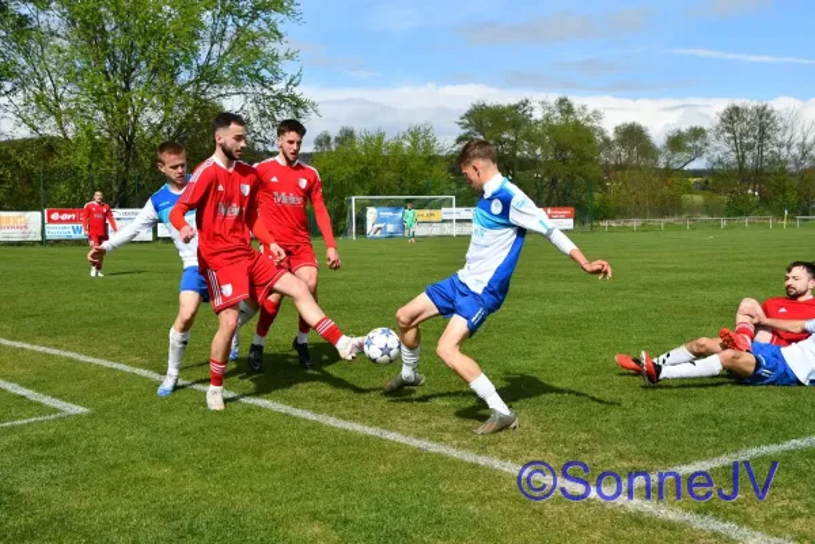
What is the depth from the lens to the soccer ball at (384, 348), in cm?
605.3
